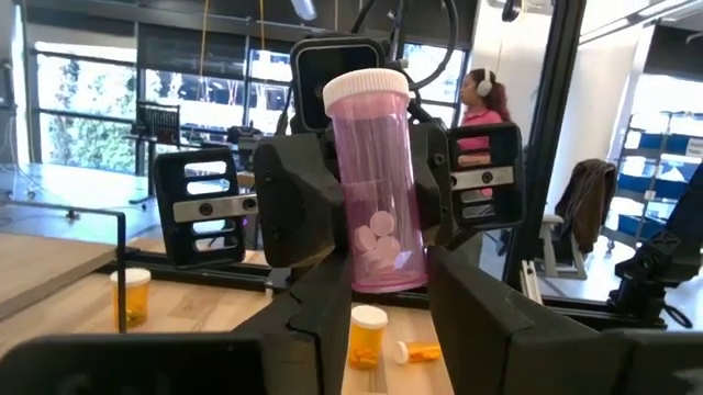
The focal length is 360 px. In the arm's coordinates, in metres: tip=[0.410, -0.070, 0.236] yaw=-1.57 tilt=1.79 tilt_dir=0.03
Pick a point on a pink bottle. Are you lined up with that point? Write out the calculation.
Pink bottle: at (379, 188)
Going straight down, the gripper lands at: (388, 262)
Offset right in the picture ≈ -0.007 m
Offset up in the picture ≈ -0.007 m (measured in the arm's xy plane; from this camera angle, the point appears above the landing spot)
Picture right, in the arm's axes = (cos(yaw), sin(yaw)) = (cos(-1.57), sin(-1.57)) = (0.001, -1.000)
Picture up, in the arm's axes = (-sin(yaw), cos(yaw)) = (1.000, 0.001)
Move = offset right × picture right + offset up × picture up = -0.007 × (0.001, -1.000) + (-0.007) × (1.000, 0.001) = (-0.007, 0.007) m
Goal = tip + move = (0.410, -0.070) + (-0.007, 0.007) = (0.403, -0.063) m
Length of the move = √((-0.007)² + 0.007²) = 0.010 m
Lined up (within 0.02 m)? 0.010 < 0.02, so yes
